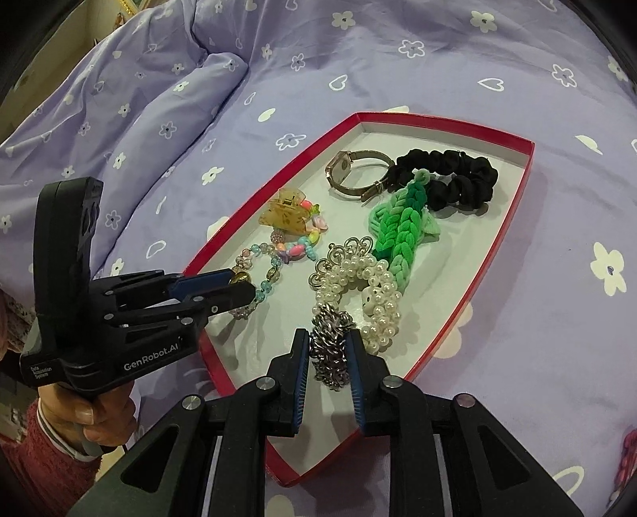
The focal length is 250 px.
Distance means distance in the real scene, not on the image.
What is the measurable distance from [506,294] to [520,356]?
0.125 ft

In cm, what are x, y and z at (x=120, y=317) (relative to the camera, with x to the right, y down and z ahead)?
(-11.6, 2.6, 10.2)

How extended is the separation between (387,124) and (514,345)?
252 mm

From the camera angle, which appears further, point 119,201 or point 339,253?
point 119,201

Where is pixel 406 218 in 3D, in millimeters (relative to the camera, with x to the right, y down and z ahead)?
(47, -31, 132)

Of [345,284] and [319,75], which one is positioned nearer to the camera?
[345,284]

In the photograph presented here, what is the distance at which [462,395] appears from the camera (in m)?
0.065

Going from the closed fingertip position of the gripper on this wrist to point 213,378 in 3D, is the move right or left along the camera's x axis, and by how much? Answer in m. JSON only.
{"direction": "left", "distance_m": 0.070}

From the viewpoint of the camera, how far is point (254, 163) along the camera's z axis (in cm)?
30.1

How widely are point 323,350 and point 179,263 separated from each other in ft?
0.738

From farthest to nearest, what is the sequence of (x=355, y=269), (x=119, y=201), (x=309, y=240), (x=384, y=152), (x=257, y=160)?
(x=119, y=201) → (x=257, y=160) → (x=384, y=152) → (x=309, y=240) → (x=355, y=269)

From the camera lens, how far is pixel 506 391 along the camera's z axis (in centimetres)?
8.9

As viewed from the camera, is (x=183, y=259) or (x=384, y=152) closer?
(x=384, y=152)

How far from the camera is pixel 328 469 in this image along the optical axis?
0.101 metres

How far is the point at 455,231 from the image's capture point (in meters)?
0.150

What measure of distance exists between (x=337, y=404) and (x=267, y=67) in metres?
0.640

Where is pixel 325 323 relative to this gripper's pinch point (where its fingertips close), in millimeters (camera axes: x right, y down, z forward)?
(0, -9, 0)

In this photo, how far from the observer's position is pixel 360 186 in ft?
0.702

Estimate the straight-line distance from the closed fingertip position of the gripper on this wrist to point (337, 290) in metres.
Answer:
0.036

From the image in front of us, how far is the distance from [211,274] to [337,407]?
0.136 metres

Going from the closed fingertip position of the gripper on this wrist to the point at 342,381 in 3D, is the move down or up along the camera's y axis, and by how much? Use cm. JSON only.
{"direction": "down", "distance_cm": 2.4}

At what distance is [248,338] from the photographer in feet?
0.571

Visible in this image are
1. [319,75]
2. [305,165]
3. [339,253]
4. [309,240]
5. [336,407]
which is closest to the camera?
[336,407]

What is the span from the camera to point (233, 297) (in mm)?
164

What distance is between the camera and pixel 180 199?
0.350m

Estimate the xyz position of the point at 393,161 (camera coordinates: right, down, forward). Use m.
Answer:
(0.064, -0.103, 0.204)

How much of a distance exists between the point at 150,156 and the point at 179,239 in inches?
13.09
